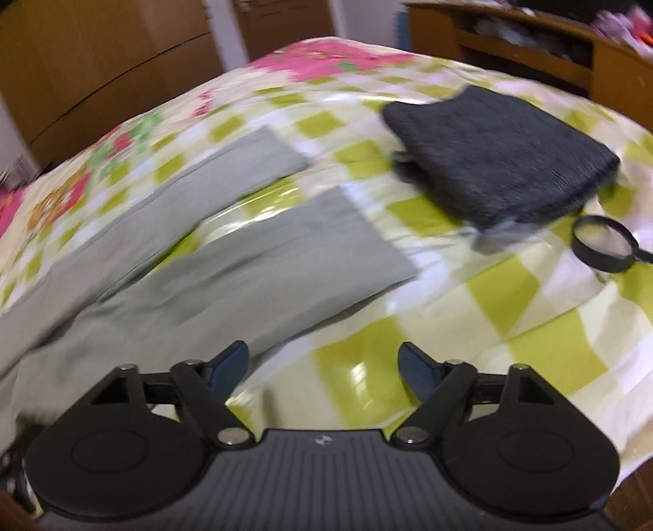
Q1. Point to the dark cloth.
A1. (497,155)

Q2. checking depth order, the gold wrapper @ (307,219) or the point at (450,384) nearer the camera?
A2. no gold wrapper in this image

